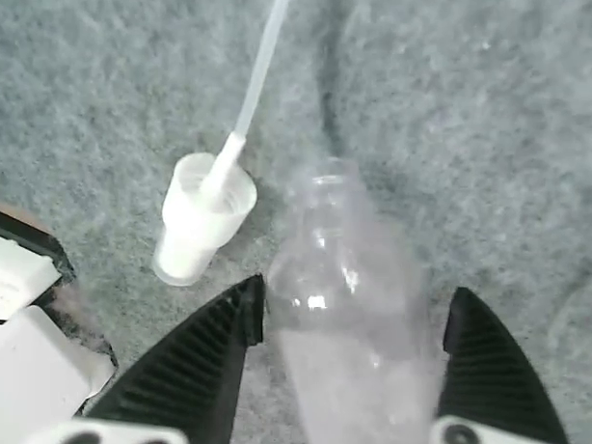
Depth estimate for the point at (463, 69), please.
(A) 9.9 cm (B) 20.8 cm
A
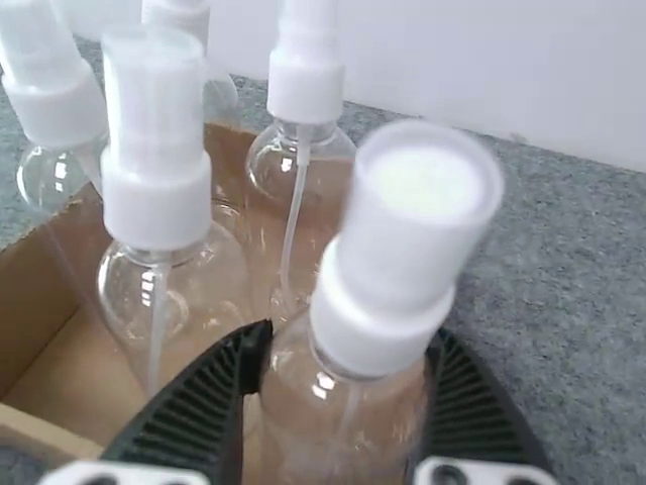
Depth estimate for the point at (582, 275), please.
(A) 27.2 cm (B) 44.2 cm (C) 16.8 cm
A
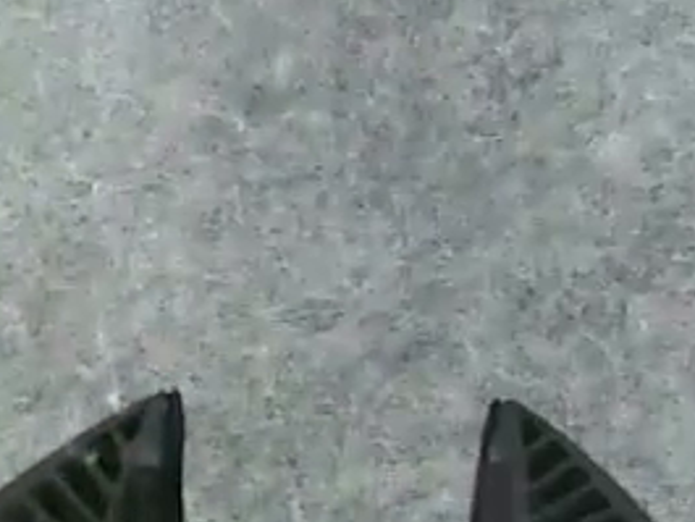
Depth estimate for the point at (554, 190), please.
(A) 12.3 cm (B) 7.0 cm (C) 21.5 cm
C
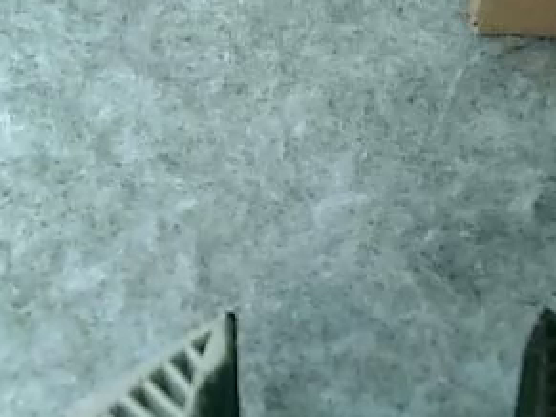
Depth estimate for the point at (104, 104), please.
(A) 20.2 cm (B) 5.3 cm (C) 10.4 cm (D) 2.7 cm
A
